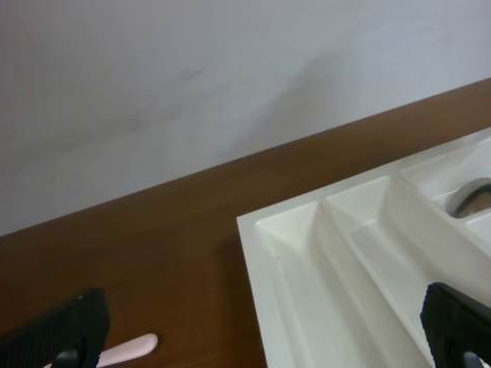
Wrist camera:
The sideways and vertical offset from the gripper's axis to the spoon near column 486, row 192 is 228 millimetres right and 87 millimetres down.
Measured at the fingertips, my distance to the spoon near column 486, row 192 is 340 millimetres.
